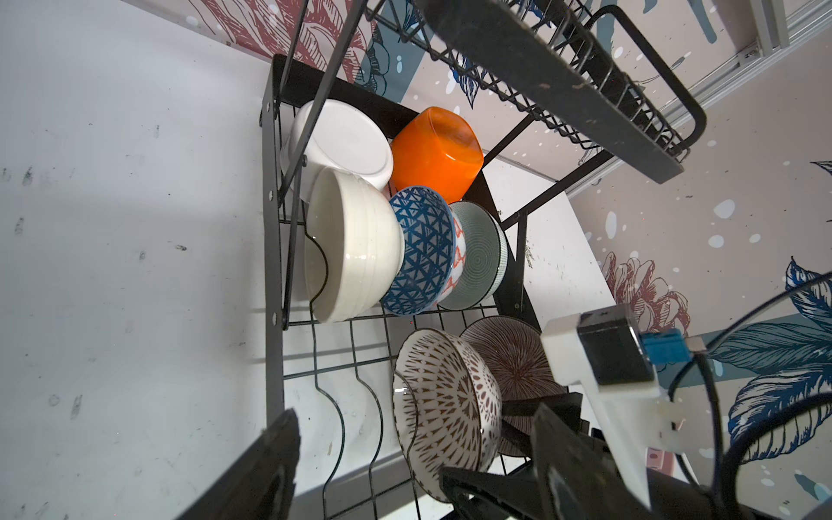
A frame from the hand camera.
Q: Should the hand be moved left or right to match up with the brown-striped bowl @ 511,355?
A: Right
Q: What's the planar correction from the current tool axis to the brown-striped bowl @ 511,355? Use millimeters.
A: Right 103 millimeters, then down 138 millimeters
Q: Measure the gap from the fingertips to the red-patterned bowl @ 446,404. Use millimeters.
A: Approx. 169 millimeters
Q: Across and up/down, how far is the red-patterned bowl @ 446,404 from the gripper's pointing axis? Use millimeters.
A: Right 29 millimeters, then down 130 millimeters
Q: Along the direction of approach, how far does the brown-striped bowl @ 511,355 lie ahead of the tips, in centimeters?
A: Approx. 16.5 centimeters
